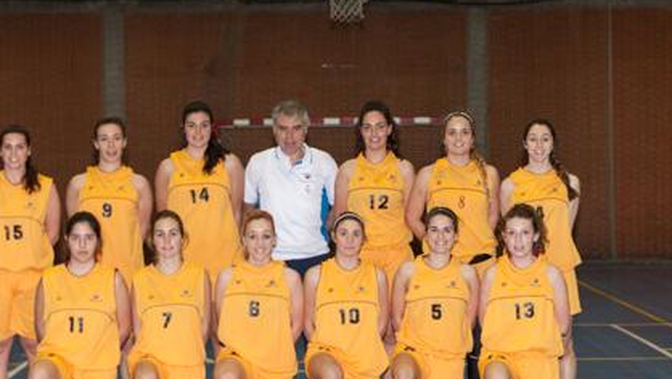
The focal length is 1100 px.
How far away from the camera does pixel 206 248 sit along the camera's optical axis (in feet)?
19.0

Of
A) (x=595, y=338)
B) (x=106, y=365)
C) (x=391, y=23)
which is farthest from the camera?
(x=391, y=23)

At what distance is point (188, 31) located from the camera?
15349mm

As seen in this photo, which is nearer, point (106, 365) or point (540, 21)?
point (106, 365)

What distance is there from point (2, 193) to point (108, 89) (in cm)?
989

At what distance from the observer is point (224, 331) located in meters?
5.16

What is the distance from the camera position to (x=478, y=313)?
5.39m

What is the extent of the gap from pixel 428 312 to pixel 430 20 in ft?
34.7

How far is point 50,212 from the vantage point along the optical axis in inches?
226

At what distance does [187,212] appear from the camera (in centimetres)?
582

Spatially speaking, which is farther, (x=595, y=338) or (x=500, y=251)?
(x=595, y=338)

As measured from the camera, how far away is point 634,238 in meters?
15.5

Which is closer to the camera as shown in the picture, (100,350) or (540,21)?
(100,350)

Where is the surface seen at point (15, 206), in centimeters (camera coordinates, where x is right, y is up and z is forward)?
(-164, -9, 563)

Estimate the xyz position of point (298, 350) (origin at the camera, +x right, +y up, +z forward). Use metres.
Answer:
(-0.29, -1.24, 8.49)

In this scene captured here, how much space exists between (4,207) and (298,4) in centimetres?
1010

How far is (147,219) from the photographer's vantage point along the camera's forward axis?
5.96m

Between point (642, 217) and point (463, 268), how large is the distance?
35.3ft

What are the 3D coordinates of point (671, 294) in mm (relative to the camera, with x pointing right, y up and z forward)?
(3486, -1096, 11493)

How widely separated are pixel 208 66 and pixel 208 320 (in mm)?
10408

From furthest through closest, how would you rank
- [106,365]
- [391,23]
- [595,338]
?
[391,23] > [595,338] > [106,365]

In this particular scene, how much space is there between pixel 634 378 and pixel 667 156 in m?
8.86

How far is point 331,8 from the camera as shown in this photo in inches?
562
